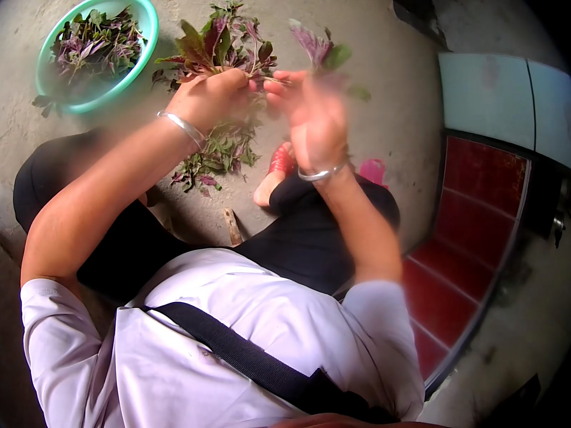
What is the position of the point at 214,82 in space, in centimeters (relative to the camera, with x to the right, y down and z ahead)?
(-6.2, -11.9, 16.5)

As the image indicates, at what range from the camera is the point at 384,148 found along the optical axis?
38.41 inches

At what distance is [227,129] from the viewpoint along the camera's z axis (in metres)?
0.586

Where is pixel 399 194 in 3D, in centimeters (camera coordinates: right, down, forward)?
(65.5, -10.6, 113.5)

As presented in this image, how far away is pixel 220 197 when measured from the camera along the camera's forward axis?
663 mm

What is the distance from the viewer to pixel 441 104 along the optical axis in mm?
1153

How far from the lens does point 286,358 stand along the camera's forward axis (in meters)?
0.161

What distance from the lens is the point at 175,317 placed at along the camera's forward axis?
0.558ft

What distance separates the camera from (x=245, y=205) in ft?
2.346

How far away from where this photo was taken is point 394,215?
37.9 cm

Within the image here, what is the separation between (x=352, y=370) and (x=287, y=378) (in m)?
0.065

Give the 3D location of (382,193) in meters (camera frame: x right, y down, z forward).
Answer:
(0.180, -0.037, 0.379)

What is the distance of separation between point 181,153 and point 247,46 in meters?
0.577

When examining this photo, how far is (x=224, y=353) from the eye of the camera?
15.0cm

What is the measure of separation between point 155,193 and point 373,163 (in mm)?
848

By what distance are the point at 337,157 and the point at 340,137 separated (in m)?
0.023

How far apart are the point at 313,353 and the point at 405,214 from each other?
1271mm

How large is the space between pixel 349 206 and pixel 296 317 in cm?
15.2
